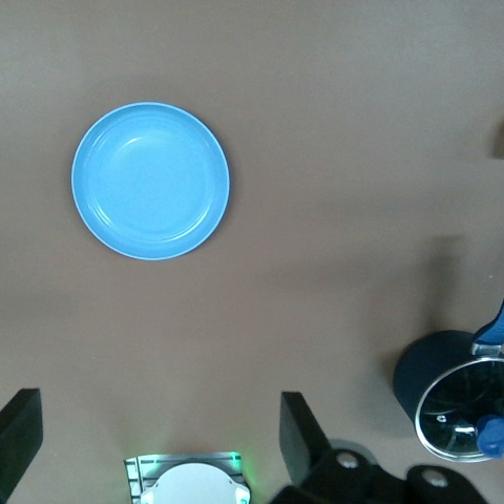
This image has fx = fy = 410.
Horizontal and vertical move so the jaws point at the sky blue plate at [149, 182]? For the TCP to aim directly at the sky blue plate at [149, 182], the required in-plane correction is 1.6 inches to the left and 4.3 inches up.
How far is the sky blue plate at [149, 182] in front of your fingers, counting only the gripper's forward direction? Depth-wise, along the approach, the sky blue plate at [149, 182] lies in front of the fingers by 14.8 inches.
